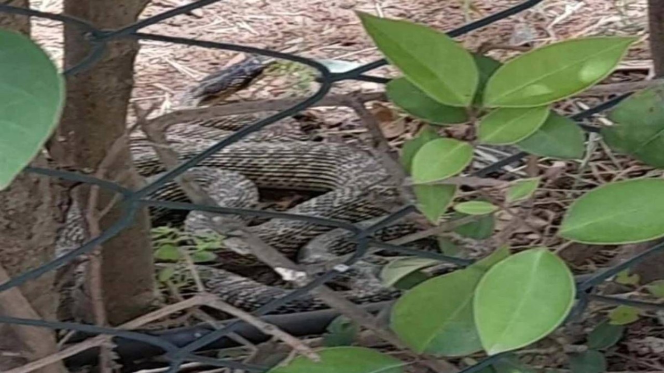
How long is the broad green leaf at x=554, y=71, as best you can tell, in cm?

7.8

